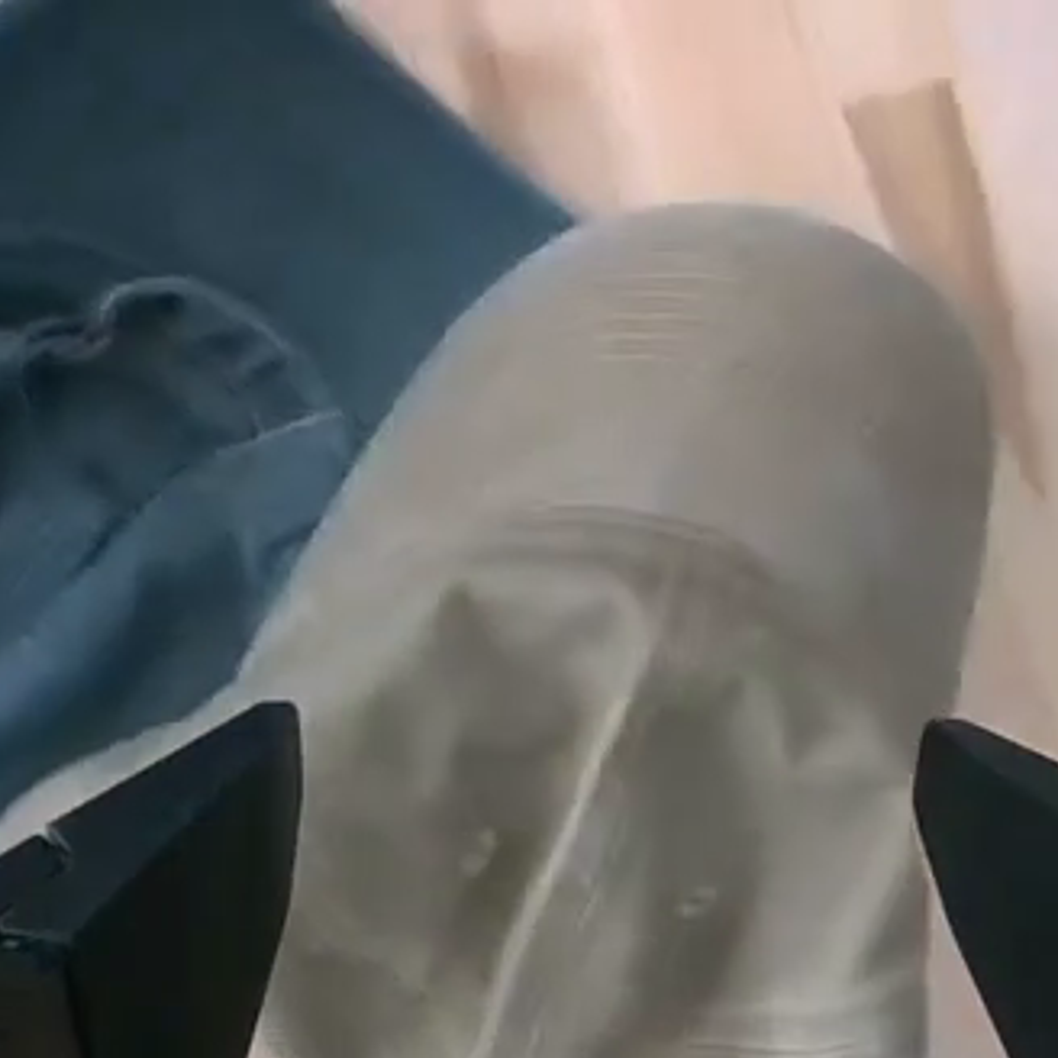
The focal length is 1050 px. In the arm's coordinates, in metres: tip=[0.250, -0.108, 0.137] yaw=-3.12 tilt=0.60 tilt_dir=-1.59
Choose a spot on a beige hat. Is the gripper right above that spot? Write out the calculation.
Beige hat: pixel (608, 646)
Spot straight below the gripper: (588, 822)
Offset right in the picture ≈ 0.001 m
Offset up in the picture ≈ 0.027 m
Picture right, in the arm's axes = (cos(yaw), sin(yaw)) = (cos(-3.12), sin(-3.12)) = (-1.000, -0.022)
Picture up, in the arm's axes = (-sin(yaw), cos(yaw)) = (0.022, -1.000)
Move = offset right × picture right + offset up × picture up = 0.001 × (-1.000, -0.022) + 0.027 × (0.022, -1.000) = (0.000, -0.027) m
New position = tip + move = (0.250, -0.108) + (0.000, -0.027) = (0.250, -0.135) m
Distance to move = √(0.000² + (-0.027)²) = 0.027 m
Lined up (within 0.02 m)? 0.027 ≥ 0.02, so no
